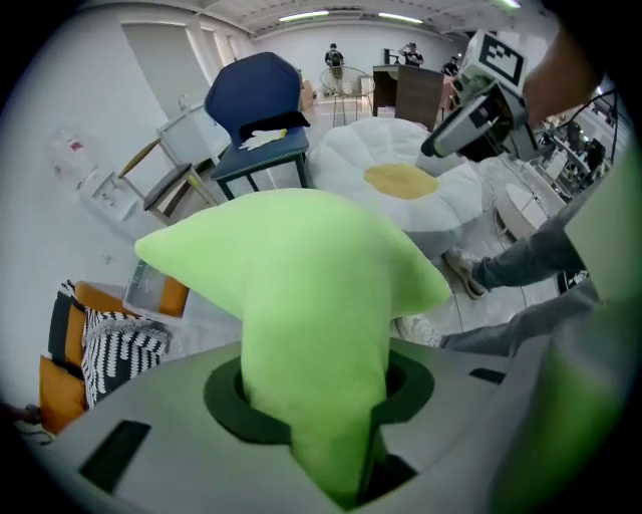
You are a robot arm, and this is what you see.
range point (407, 190) to point (436, 149) (centimetres): 47.8
range point (296, 138) to point (211, 163) (centimetres): 202.9
range point (397, 177) to point (317, 158) (centimetres): 40.2
